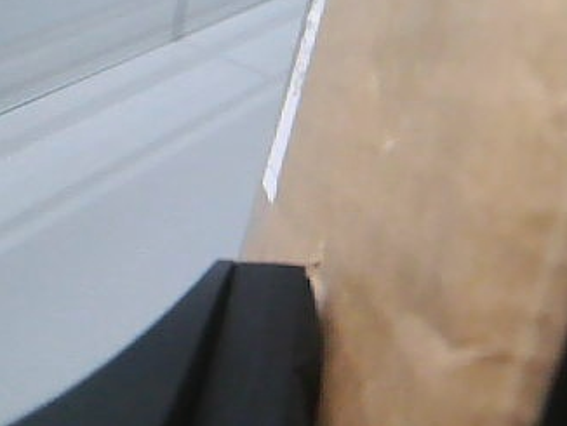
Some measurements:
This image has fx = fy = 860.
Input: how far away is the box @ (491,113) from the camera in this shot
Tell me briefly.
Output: 76 millimeters or so.
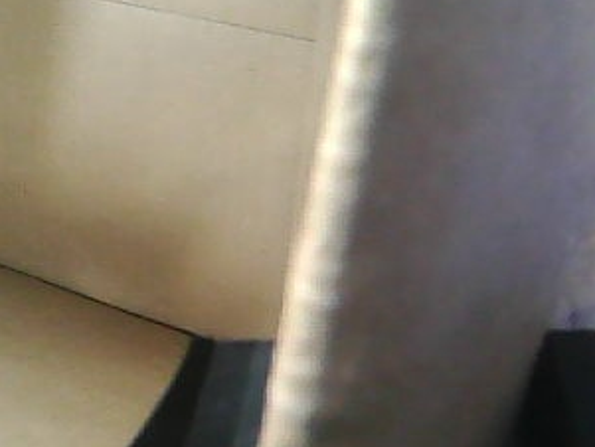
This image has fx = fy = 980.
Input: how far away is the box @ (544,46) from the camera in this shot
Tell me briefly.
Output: 83 millimeters or so.
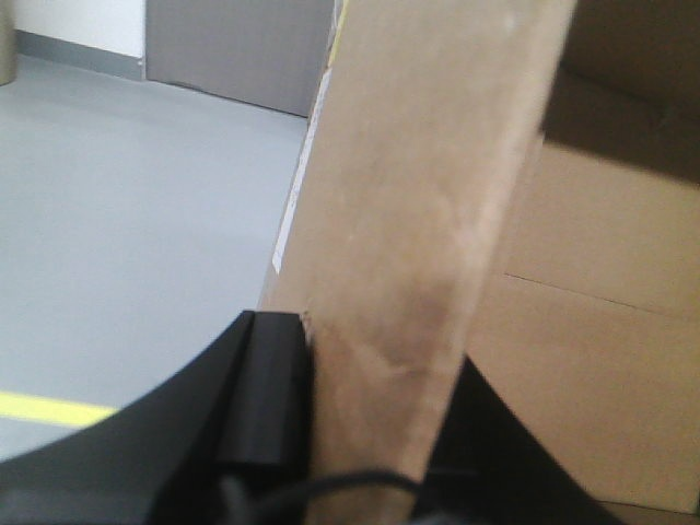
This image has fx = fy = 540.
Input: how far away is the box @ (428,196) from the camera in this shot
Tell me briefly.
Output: 85 millimeters or so.
